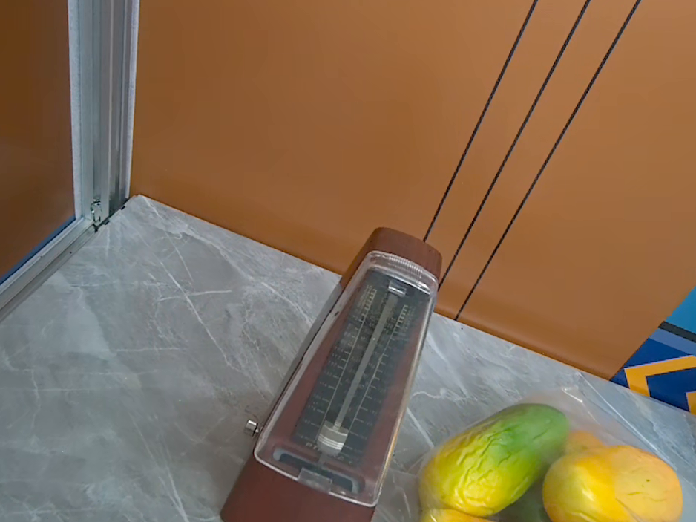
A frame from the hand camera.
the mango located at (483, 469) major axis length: 122 mm
